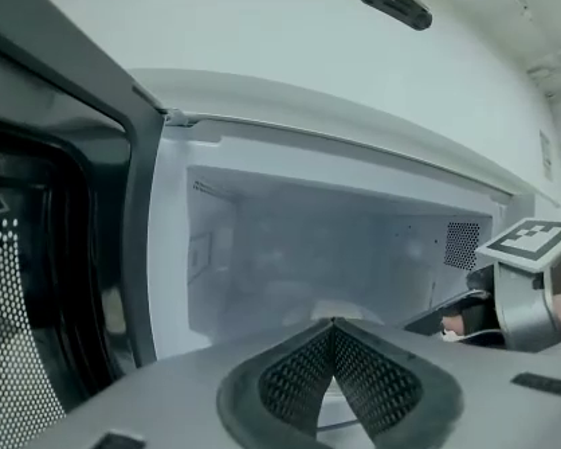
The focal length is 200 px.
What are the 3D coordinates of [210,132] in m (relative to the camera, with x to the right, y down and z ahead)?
(-0.043, -0.053, 0.115)

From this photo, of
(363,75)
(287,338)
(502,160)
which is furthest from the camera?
(502,160)

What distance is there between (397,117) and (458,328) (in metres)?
0.964

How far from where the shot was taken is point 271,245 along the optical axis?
0.387 metres

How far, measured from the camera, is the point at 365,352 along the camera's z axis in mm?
69

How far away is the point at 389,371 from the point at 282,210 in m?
0.336

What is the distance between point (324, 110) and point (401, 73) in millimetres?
466

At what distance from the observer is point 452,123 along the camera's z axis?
780 mm

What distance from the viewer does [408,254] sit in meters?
0.269

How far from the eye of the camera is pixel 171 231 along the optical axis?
119 mm

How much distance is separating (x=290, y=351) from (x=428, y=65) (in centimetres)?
141.4

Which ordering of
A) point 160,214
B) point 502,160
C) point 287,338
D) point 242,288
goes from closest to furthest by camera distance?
point 287,338 < point 160,214 < point 242,288 < point 502,160

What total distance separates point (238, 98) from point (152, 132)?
2.967ft

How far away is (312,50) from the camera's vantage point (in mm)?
707

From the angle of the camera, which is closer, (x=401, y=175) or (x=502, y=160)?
(x=401, y=175)

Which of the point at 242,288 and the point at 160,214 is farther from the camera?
the point at 242,288

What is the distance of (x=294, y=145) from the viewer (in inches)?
4.68

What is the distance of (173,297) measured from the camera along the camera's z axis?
12.5 cm

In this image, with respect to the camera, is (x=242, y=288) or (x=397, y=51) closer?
(x=242, y=288)

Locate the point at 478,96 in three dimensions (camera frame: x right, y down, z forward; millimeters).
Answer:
(1256, -883, 794)

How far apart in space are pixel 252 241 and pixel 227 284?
90mm

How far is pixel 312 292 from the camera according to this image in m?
0.386

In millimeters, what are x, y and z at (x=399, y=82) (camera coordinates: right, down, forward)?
(541, -701, 745)
